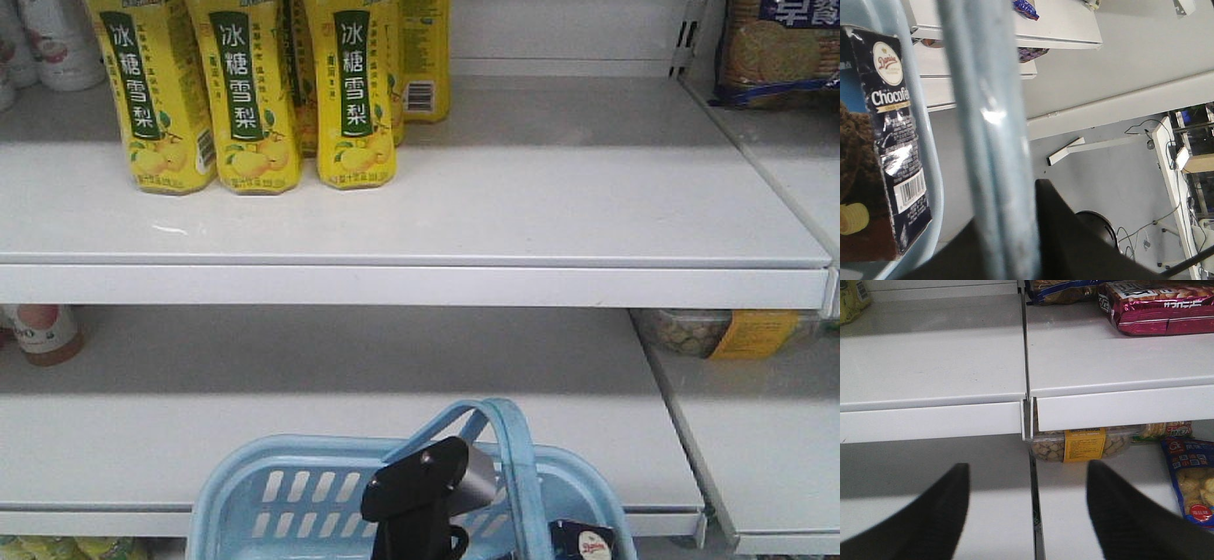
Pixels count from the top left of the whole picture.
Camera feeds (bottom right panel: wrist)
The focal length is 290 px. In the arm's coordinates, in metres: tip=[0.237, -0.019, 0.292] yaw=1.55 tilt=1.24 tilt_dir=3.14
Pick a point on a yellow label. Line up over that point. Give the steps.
Yellow label: at (1083, 444)
Where the gripper would land: (1029, 523)
Gap right in the image ≈ 0.097 m
Gap up in the image ≈ 0.287 m
Image right, in the arm's axes = (cos(yaw), sin(yaw)) = (cos(1.55), sin(1.55)) = (0.021, 1.000)
Image up, in the arm's axes = (-sin(yaw), cos(yaw)) = (-1.000, 0.021)
Move = gap right × image right + gap up × image up = 0.097 × (0.021, 1.000) + 0.287 × (-1.000, 0.021) = (-0.285, 0.103) m
Target = tip + move = (0.237, -0.019) + (-0.285, 0.103) = (-0.048, 0.084) m
Distance to move = √((-0.285)² + 0.103²) = 0.303 m
Lined up before moving (within 0.02 m)? 0.303 ≥ 0.02, so no
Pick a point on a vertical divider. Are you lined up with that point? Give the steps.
Vertical divider: at (1030, 432)
Where the gripper would land: (1029, 523)
Gap right in the image ≈ 0.002 m
Gap up in the image ≈ 0.105 m
Image right, in the arm's axes = (cos(yaw), sin(yaw)) = (cos(1.55), sin(1.55)) = (0.021, 1.000)
Image up, in the arm's axes = (-sin(yaw), cos(yaw)) = (-1.000, 0.021)
Move = gap right × image right + gap up × image up = 0.002 × (0.021, 1.000) + 0.105 × (-1.000, 0.021) = (-0.105, 0.004) m
Target = tip + move = (0.237, -0.019) + (-0.105, 0.004) = (0.132, -0.015) m
Distance to move = √((-0.105)² + 0.004²) = 0.105 m
Lined up (within 0.02 m)? 0.105 ≥ 0.02, so no
